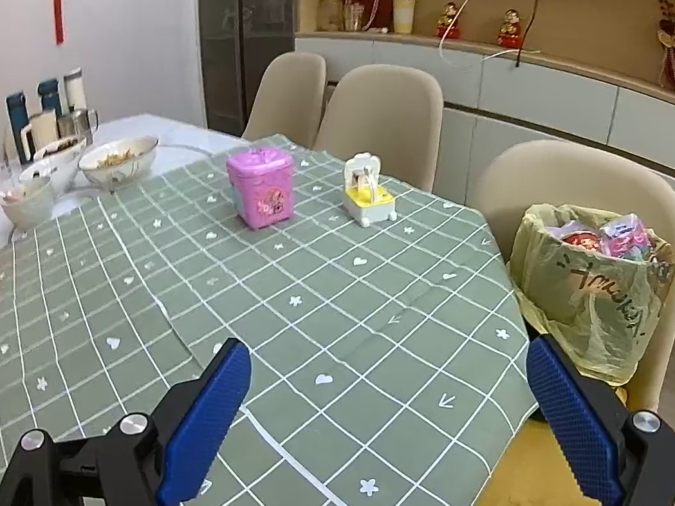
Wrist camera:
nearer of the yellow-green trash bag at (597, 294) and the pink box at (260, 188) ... the yellow-green trash bag
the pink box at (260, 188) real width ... 8 centimeters
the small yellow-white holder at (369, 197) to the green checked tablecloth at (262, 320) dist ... 24 centimeters
